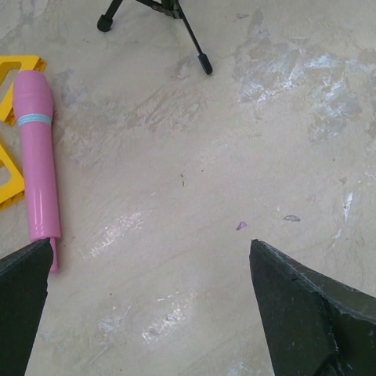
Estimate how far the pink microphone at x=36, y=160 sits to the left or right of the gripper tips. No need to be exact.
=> 13 cm left
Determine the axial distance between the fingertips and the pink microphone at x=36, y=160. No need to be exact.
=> 19 cm
